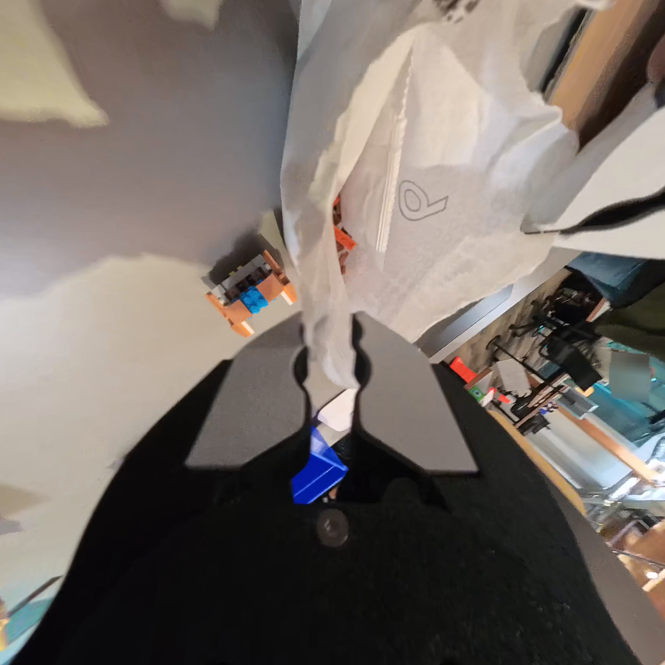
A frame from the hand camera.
Q1. Work out how much farther the spot at pixel column 37, row 311 lies from the camera than the spot at pixel column 621, row 221 does. Round it. Use a full sentence.
A1. The spot at pixel column 37, row 311 is farther from the camera than the spot at pixel column 621, row 221 by 9 centimeters.

Q2. Measure the straight-line distance from the spot at pixel column 621, row 221 to the spot at pixel column 193, row 454. Round it. Use a full sentence.
A2. Between the spot at pixel column 621, row 221 and the spot at pixel column 193, row 454, the distance is 16 centimeters.

Q3. Which is at less depth: the spot at pixel column 538, row 22 or the spot at pixel column 280, row 519? Use a full sentence.
A3. Of the two, the spot at pixel column 538, row 22 and the spot at pixel column 280, row 519, the one nearest the camera is the spot at pixel column 280, row 519.

Q4. closer one? the spot at pixel column 193, row 454 / the spot at pixel column 93, row 284
Use a full sentence.
A4. Between the spot at pixel column 193, row 454 and the spot at pixel column 93, row 284, the one that comes first in depth is the spot at pixel column 193, row 454.

Q5. I'd like to know the distance between the spot at pixel column 437, row 34 and the spot at pixel column 93, row 284. Round it. Use a full sentence.
A5. Measured in 3D, the distance from the spot at pixel column 437, row 34 to the spot at pixel column 93, row 284 is 26 centimeters.

Q6. Depth estimate for the spot at pixel column 437, row 34, please. Round it. Use a full sentence.
A6. The spot at pixel column 437, row 34 has a depth from the camera of 13 centimeters.

